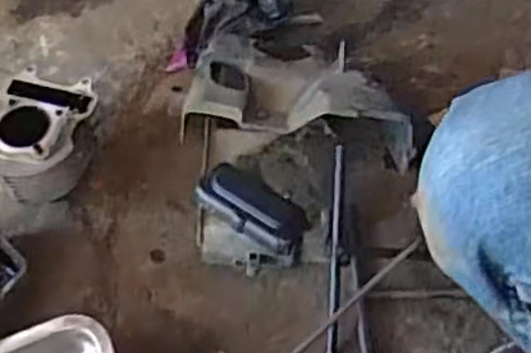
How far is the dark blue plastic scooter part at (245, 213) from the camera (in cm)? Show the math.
Edge pixels: (201, 177), (303, 244)
True size ≈ 11.6 cm
Size in the image = √((303 - 201)² + (244 - 177)²) = 122 px
Focal length ≈ 770 px
Distance = focal length · true size / size in the image = 770 · 11.6 / 122 = 73.2 cm
